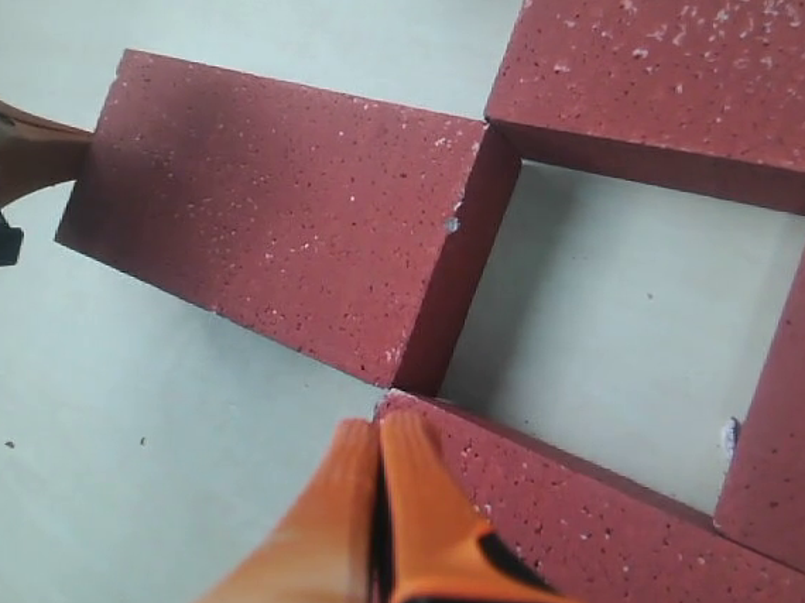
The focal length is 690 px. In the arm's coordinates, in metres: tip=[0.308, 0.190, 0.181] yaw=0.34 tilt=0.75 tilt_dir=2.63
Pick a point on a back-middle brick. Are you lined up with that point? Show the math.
Back-middle brick: at (615, 541)
Where the gripper would land, going straight down: (622, 440)
Gap right in the picture ≈ 0.006 m
Gap up in the picture ≈ -0.031 m
Picture right, in the arm's axes = (cos(yaw), sin(yaw)) = (cos(0.34), sin(0.34)) = (0.943, 0.333)
Picture up, in the arm's axes = (-sin(yaw), cos(yaw)) = (-0.333, 0.943)
Move = gap right × picture right + gap up × picture up = 0.006 × (0.943, 0.333) + (-0.031) × (-0.333, 0.943) = (0.016, -0.027) m
New position = tip + move = (0.308, 0.190) + (0.016, -0.027) = (0.324, 0.163) m
Length of the move = √(0.016² + (-0.027)²) = 0.031 m
Lined up (within 0.02 m)? 0.031 ≥ 0.02, so no
